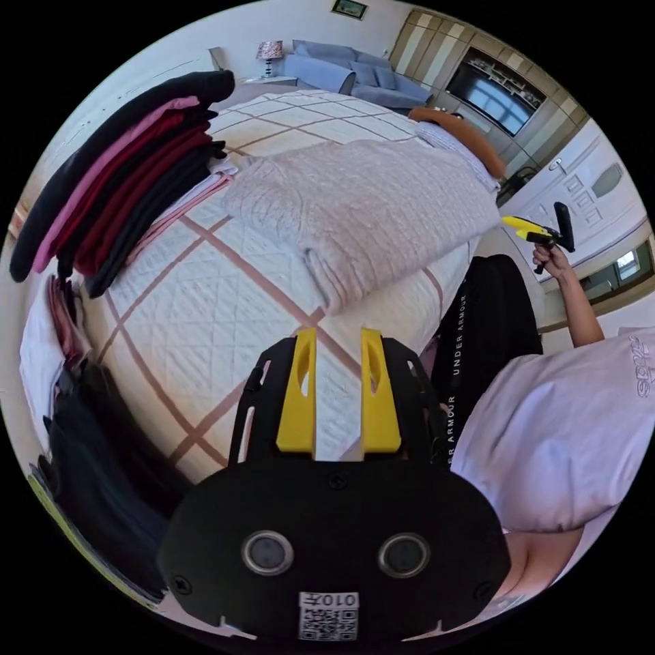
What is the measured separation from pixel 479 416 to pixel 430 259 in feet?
0.902

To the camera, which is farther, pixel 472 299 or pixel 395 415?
pixel 472 299

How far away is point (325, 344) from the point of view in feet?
0.692

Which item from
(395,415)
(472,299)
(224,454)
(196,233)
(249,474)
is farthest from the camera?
(472,299)

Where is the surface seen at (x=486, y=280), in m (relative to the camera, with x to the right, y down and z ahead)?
(0.389, -0.133, 0.371)

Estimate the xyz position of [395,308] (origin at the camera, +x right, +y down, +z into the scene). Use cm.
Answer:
(8.3, -3.2, 23.7)

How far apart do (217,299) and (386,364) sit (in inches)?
7.93

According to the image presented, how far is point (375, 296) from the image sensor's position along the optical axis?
0.770ft

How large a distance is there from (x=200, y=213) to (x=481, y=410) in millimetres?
571

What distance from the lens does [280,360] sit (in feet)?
0.317

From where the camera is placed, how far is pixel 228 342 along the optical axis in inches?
7.57

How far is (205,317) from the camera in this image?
193 millimetres

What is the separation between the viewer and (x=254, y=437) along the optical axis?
6.2 cm

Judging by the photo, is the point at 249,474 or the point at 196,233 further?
the point at 196,233

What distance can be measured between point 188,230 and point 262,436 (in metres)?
0.311

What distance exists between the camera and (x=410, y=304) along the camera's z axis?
0.244m

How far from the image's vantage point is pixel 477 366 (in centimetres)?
31.1

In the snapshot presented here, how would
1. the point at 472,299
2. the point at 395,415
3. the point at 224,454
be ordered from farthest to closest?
the point at 472,299, the point at 224,454, the point at 395,415

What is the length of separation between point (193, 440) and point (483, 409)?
0.433 meters

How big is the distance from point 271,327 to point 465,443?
35.0cm

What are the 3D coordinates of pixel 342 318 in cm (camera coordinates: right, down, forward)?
(1.3, -1.8, 22.0)

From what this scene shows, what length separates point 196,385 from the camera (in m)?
0.176

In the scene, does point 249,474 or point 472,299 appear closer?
point 249,474
